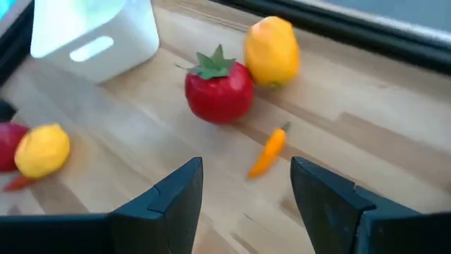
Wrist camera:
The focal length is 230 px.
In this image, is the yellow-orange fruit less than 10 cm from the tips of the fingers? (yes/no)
no
